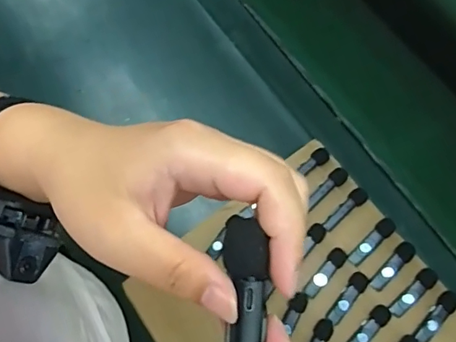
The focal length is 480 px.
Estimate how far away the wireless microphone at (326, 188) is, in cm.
57.0
